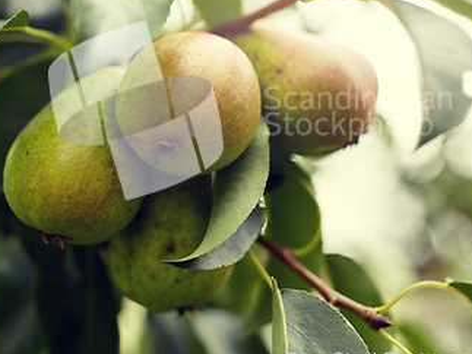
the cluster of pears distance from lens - 0.270 metres.
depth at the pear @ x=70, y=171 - 0.244 metres.
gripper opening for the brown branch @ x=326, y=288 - 0.006 metres.
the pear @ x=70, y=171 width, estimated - 0.064 metres.
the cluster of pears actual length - 0.150 metres.
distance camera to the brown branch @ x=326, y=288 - 0.292 metres.
